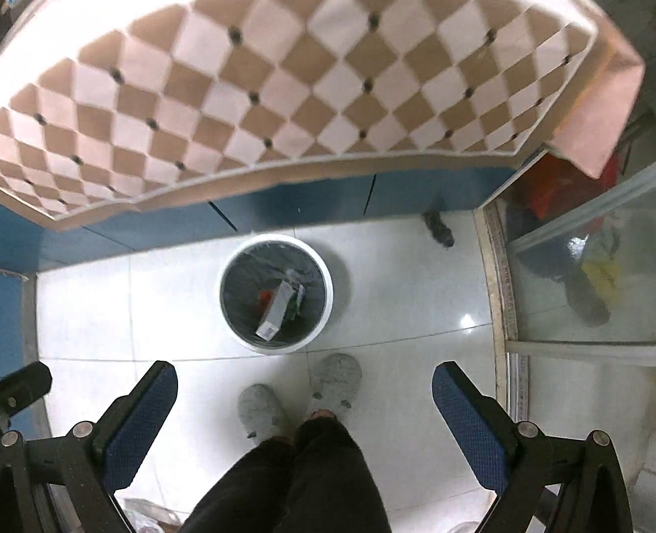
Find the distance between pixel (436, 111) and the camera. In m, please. 0.324 m.
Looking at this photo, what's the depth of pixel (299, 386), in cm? 85.6 cm.
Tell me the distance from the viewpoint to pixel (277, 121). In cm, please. 32.5 cm.
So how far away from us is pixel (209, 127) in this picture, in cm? 30.9 cm.
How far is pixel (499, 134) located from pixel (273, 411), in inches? 32.7 in.
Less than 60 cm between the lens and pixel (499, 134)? Yes.
